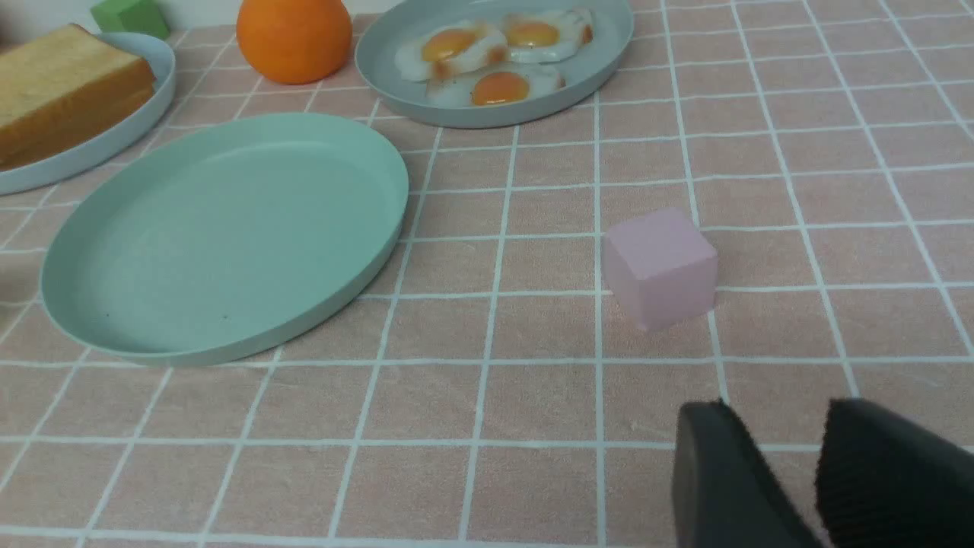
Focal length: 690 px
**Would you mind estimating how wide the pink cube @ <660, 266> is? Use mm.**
50

